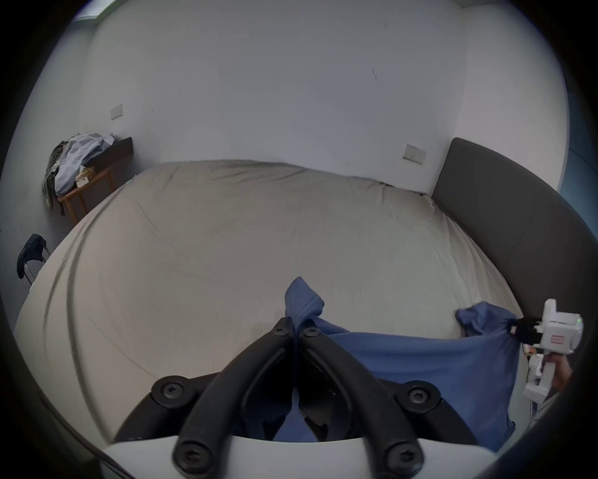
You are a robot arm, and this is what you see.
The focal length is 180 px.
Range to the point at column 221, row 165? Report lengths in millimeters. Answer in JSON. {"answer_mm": 887}
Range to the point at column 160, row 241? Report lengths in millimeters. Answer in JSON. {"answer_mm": 389}
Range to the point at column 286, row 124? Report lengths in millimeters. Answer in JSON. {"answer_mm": 853}
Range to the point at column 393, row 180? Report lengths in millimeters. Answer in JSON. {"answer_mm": 1037}
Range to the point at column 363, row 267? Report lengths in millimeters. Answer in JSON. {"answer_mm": 426}
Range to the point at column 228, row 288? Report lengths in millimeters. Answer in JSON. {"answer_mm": 326}
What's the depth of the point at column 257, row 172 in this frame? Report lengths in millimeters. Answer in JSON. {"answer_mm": 844}
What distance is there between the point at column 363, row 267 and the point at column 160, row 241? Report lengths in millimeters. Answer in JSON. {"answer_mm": 545}
